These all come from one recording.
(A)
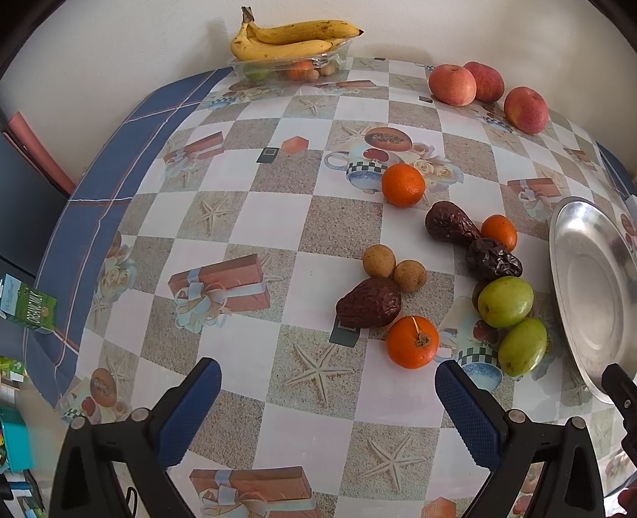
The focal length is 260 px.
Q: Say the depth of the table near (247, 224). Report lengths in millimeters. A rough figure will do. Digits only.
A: 230
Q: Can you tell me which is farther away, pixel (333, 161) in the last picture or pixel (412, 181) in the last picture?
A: pixel (333, 161) in the last picture
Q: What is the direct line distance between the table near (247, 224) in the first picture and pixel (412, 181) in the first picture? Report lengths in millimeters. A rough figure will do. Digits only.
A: 151
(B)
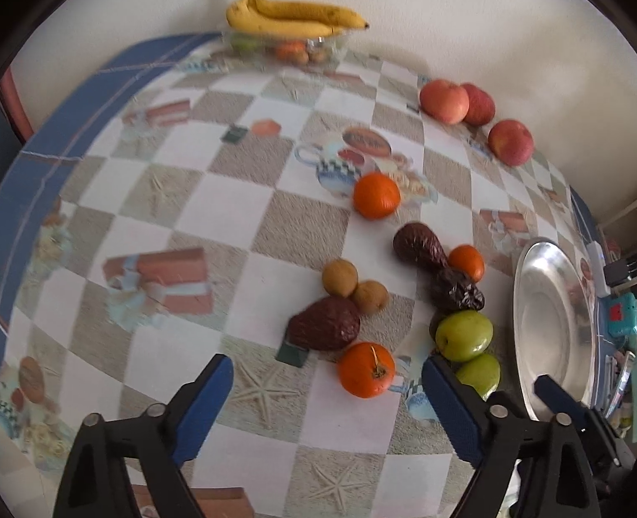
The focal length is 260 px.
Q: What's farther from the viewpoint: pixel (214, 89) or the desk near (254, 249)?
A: pixel (214, 89)
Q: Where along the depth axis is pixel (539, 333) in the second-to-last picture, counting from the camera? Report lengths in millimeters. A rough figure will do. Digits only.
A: 132
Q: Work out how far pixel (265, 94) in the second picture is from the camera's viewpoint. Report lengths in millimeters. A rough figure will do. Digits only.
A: 251
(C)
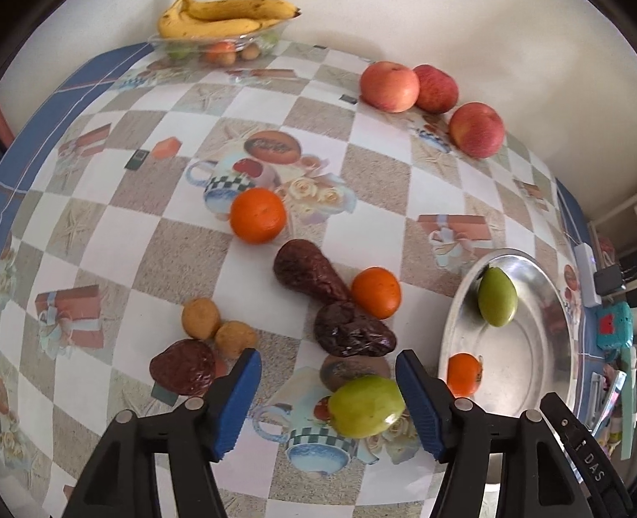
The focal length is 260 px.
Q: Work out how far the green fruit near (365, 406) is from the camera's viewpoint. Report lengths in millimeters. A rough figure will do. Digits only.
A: 127
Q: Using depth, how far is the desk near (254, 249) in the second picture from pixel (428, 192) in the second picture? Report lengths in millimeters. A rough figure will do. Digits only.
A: 177
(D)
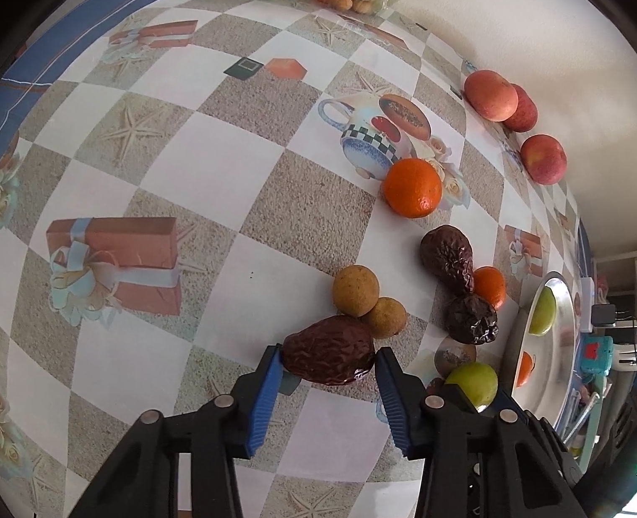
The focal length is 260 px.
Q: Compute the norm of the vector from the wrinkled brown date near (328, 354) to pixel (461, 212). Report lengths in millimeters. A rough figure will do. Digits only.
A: 161
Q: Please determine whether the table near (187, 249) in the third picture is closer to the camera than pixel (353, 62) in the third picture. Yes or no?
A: yes
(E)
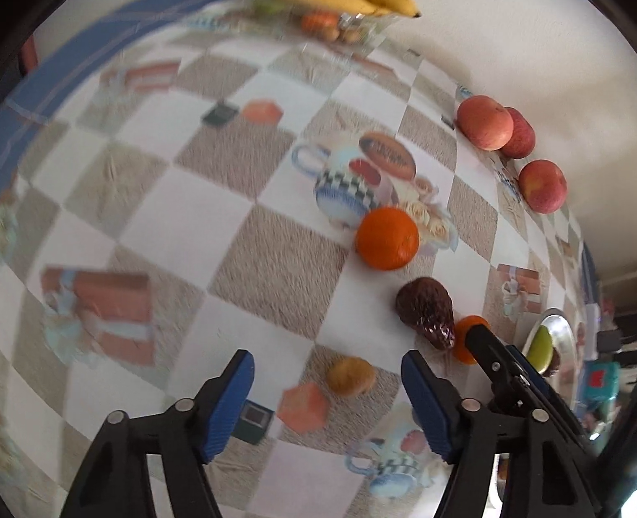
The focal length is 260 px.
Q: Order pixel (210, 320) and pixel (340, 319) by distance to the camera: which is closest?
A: pixel (210, 320)
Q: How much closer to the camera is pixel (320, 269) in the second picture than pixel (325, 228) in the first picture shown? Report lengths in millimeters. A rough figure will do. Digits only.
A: 33
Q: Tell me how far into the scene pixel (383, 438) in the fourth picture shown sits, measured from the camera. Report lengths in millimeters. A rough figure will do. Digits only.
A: 134
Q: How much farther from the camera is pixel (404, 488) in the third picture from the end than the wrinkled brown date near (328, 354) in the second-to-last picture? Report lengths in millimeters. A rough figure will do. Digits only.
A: 25
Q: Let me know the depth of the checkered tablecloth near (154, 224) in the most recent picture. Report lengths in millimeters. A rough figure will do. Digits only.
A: 128
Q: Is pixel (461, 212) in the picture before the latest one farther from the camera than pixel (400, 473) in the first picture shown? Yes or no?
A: yes
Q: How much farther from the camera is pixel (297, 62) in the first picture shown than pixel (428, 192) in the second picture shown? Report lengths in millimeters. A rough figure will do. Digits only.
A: 70
